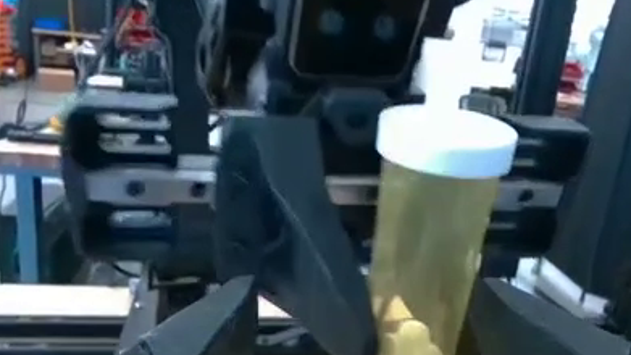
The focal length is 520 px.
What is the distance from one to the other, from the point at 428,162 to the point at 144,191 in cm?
10.6

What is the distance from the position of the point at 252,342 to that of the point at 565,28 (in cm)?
53.8

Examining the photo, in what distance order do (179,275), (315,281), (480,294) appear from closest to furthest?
(480,294) → (315,281) → (179,275)

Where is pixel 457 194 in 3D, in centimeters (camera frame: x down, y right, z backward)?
(0.3, 2.8, -10.1)

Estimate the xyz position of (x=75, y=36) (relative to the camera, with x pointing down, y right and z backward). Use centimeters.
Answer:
(-127.7, -218.6, -488.9)

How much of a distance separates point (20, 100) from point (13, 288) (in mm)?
4989

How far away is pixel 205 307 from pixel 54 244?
6.186 feet

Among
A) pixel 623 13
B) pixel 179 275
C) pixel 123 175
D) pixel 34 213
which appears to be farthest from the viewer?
pixel 623 13

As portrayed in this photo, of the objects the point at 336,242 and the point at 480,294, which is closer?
the point at 480,294

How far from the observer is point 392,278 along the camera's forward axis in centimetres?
11.2

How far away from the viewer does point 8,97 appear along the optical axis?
16.108 feet

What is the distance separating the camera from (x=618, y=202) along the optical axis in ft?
8.16

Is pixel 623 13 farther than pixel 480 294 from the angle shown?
Yes

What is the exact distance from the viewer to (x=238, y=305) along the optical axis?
0.09m

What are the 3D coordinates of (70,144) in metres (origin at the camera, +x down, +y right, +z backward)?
(-0.010, -0.074, -0.160)

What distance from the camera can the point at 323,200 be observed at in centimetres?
14.4

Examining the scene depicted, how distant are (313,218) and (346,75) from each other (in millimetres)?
69

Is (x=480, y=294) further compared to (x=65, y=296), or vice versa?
(x=65, y=296)

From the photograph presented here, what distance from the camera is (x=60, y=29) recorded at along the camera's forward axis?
15.965ft

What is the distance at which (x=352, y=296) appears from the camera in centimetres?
12.4

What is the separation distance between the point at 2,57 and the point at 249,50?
5413mm

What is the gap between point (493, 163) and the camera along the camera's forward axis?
0.10 metres

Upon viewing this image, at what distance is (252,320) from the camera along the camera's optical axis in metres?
0.10
